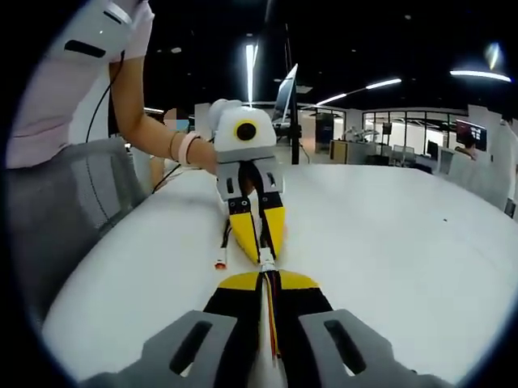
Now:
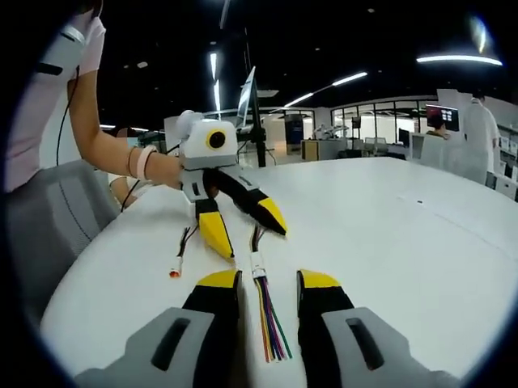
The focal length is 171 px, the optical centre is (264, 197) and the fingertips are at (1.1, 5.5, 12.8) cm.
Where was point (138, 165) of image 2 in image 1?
[180, 150]
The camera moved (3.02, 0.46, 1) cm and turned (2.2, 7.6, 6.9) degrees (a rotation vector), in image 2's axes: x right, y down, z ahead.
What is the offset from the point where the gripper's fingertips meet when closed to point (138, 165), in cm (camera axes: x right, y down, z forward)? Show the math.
In image 1: (180, 150)
Lens distortion: too large to triangulate
Depth by eye ≈ 21.8 cm
Right of the camera ≈ -20.3 cm
Down from the camera ≈ -5.1 cm
From the fingertips = (right, down, depth) − fingertips = (-20.3, -5.1, 21.8) − (1.1, 5.5, 12.8) = (-21.4, -10.6, 9.0) cm
Between the fingers? no
